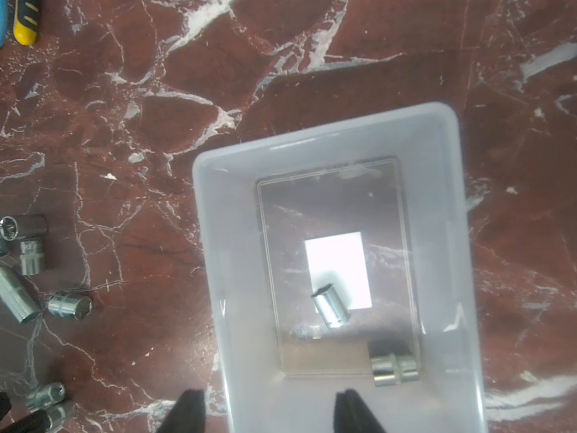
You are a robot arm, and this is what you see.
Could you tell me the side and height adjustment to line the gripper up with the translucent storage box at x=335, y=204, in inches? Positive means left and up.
-1.6, 0.5
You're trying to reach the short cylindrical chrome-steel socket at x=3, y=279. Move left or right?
left
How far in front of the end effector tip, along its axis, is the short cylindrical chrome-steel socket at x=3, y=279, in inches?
5.8
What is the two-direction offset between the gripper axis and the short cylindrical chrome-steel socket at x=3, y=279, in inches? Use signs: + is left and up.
8.6, -2.5
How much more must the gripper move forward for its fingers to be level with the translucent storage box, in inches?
4.8
